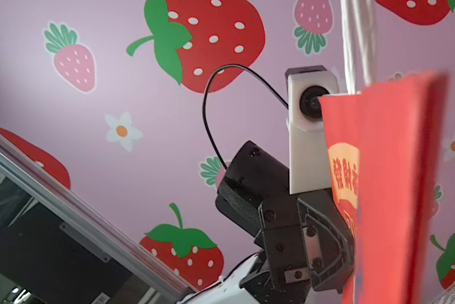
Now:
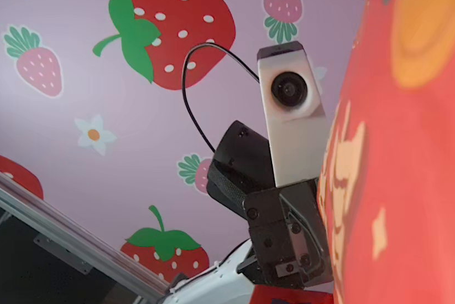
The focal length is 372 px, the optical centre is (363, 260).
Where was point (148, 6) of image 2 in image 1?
[182, 10]
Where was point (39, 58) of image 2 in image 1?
[75, 54]
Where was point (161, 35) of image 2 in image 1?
[193, 39]
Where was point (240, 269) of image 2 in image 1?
[243, 284]
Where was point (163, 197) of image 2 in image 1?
[183, 195]
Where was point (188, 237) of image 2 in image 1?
[205, 236]
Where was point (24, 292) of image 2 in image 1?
[45, 276]
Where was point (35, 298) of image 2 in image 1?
[55, 283]
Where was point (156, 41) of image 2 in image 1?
[187, 45]
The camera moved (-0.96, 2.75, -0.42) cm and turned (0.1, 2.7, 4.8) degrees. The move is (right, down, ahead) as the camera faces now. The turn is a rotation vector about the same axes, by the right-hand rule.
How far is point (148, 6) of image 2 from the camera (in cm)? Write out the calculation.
Match in image 1: (182, 10)
Lens distortion: small, but non-square pixels can throw off triangulation
Depth ≈ 59.3 cm
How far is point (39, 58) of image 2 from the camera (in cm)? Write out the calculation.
Match in image 1: (75, 54)
Lens distortion: small, but non-square pixels can throw off triangulation
Depth ≈ 59.1 cm
